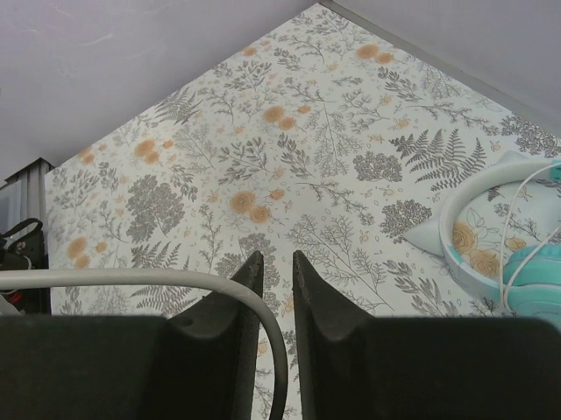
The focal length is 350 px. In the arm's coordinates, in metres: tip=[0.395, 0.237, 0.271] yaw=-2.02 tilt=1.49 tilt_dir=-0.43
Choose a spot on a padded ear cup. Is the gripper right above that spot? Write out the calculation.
Padded ear cup: pixel (542, 270)
Where the gripper would land: (355, 371)
Offset right in the picture ≈ 0.168 m
Offset up in the picture ≈ 0.052 m
Picture right, in the arm's axes = (cos(yaw), sin(yaw)) = (cos(-2.02), sin(-2.02)) = (-0.434, -0.901)
Picture up, in the arm's axes = (-sin(yaw), cos(yaw)) = (0.901, -0.434)
Move = offset right × picture right + offset up × picture up = 0.168 × (-0.434, -0.901) + 0.052 × (0.901, -0.434) = (-0.026, -0.174) m
New position = tip + move = (0.395, 0.237) + (-0.026, -0.174) = (0.369, 0.063) m
Length of the move = √((-0.026)² + (-0.174)²) = 0.176 m
Lined up (within 0.02 m)? 0.176 ≥ 0.02, so no
